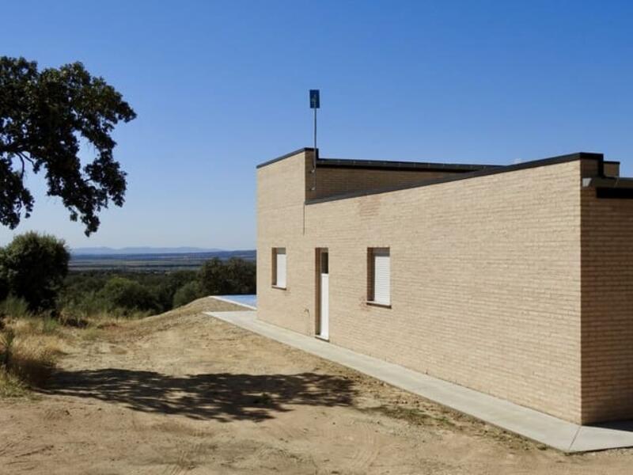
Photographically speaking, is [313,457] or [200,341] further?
[200,341]

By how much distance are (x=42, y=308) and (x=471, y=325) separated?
21.5m

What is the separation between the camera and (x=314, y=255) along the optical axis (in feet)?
58.7

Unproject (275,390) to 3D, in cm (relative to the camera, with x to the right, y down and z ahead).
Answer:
(-72, 272, 1161)

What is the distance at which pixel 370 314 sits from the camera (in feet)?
48.4

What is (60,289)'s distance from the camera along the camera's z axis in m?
28.4

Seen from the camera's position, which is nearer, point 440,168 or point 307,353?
point 307,353

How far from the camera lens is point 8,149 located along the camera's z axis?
12.4 m

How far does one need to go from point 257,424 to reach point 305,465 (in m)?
1.90

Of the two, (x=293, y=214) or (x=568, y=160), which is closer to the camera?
(x=568, y=160)

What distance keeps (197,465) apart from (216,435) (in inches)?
51.0

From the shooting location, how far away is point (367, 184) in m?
18.2

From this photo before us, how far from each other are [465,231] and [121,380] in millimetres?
7043

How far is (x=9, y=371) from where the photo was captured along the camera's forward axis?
36.6ft

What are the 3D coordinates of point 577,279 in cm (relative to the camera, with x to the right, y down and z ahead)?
(355, 58, 891)

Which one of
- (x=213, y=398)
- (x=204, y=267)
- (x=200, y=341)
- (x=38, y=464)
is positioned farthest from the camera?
(x=204, y=267)

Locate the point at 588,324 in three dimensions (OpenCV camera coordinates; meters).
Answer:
(3.70, 1.19, 8.90)

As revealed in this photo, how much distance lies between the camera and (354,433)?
28.7ft

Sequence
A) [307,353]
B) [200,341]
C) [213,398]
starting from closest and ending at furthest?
[213,398], [307,353], [200,341]

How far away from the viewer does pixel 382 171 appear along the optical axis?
1816 cm

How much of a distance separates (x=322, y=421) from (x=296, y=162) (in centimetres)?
1078

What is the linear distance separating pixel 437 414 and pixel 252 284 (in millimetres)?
48321

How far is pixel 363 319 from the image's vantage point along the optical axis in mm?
15102
